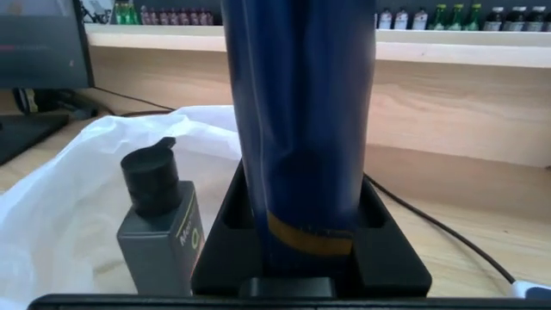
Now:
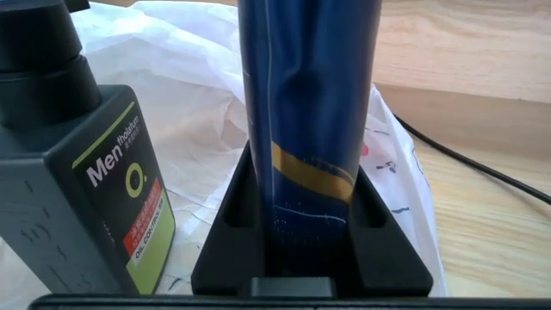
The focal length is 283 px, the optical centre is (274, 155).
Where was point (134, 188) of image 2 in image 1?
[195, 243]
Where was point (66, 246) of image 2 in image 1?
[164, 279]
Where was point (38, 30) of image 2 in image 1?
[166, 173]
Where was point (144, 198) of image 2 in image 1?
[198, 248]
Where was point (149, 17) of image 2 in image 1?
[192, 121]
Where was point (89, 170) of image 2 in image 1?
[181, 237]
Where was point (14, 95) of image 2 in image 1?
[151, 202]
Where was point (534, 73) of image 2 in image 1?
[474, 138]
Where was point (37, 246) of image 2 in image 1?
[149, 279]
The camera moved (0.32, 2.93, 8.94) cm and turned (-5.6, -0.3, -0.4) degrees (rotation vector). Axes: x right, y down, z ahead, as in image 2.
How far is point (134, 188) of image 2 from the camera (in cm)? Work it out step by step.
In image 1: (195, 243)
Lens distortion: small
Corrected for the turn = (195, 243) rotated by (5.6, 0.3, 0.4) degrees = (198, 213)
Shift in x = 198 - 134 = 64 px
Pixels from centre = 198 - 274 = -76 px
Depth = (focal length * move right - pixels from centre * move ahead) / shift = (283 * 0.32 - (-76) * 8.94) / 64 = (90.56 - (-679.44)) / 64 = 770 / 64 = 12.0 cm
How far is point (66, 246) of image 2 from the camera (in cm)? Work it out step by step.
In image 1: (164, 279)
Lens distortion: small
Corrected for the turn = (164, 279) rotated by (5.6, 0.3, 0.4) degrees = (169, 246)
Shift in x = 169 - 66 = 103 px
Pixels from centre = 169 - 274 = -105 px
Depth = (focal length * move right - pixels from centre * move ahead) / shift = (283 * 0.32 - (-105) * 8.94) / 103 = (90.56 - (-938.7)) / 103 = 1029.26 / 103 = 10.0 cm
